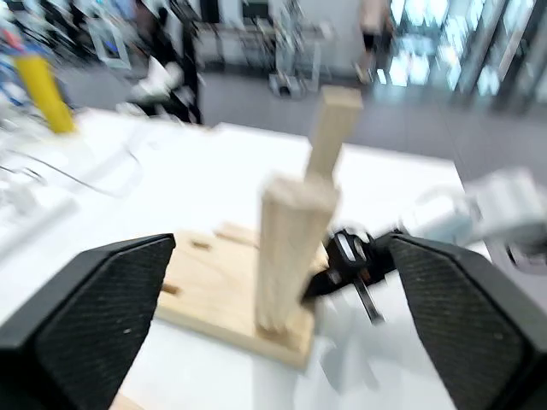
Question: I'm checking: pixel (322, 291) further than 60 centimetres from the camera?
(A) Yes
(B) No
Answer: (B) No

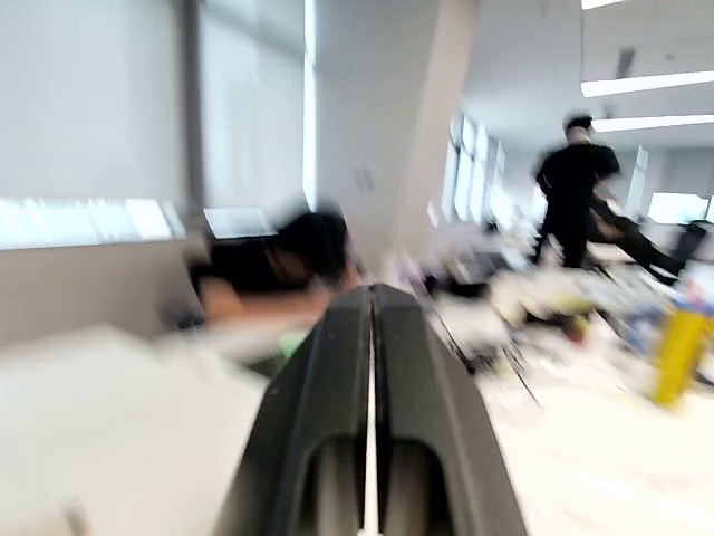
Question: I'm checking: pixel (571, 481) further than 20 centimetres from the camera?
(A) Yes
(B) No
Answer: (A) Yes

